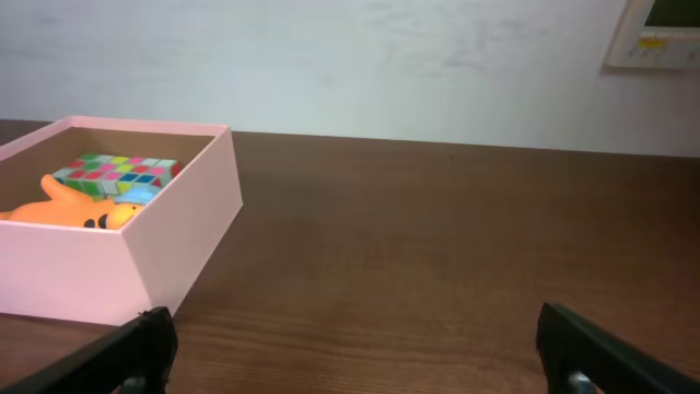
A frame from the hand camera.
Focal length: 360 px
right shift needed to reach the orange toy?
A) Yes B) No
B)
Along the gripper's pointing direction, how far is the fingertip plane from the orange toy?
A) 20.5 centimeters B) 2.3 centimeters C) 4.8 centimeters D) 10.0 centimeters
A)
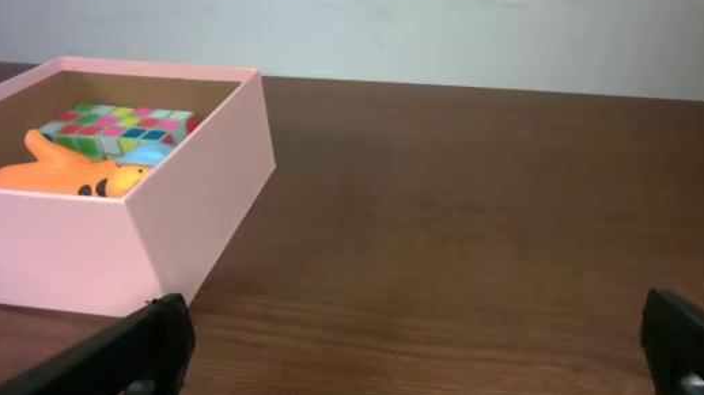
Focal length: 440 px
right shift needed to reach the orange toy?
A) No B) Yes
A)
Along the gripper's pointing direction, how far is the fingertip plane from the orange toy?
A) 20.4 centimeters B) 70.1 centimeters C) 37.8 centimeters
A)
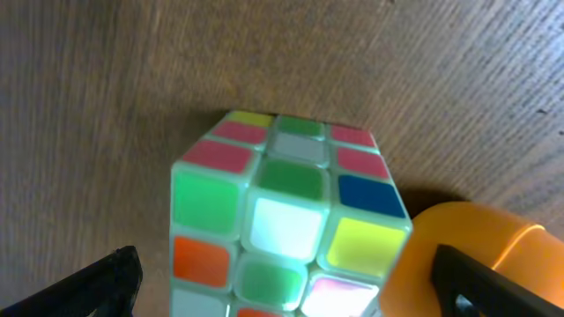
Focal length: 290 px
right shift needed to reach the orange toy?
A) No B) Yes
B)
